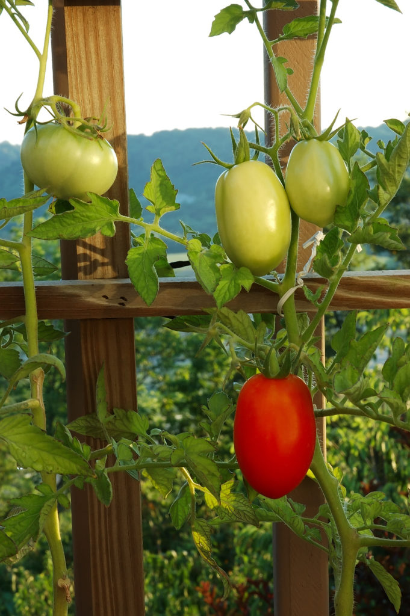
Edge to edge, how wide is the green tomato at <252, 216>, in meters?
0.044 meters

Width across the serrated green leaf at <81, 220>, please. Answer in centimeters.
2.5 centimeters

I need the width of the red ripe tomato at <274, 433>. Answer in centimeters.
4.9 centimeters

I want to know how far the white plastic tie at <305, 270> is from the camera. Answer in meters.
0.647 meters

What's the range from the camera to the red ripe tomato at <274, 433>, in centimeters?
56.6 centimeters

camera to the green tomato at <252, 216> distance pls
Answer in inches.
22.1 inches

